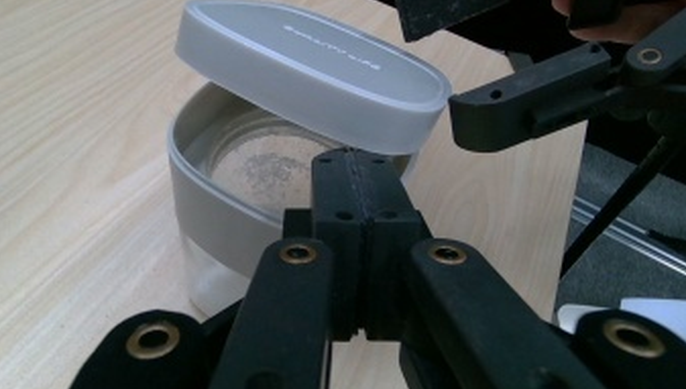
(1) So which is further, the point at 495,104 or the point at 190,86?
Solution: Farther: the point at 190,86
(2) how far between the point at 190,86 and the point at 463,172
Solution: They're about 19.3 cm apart.
(3) The point at 585,29 or the point at 102,108: which one is farther away from the camera?
Solution: It's the point at 102,108.
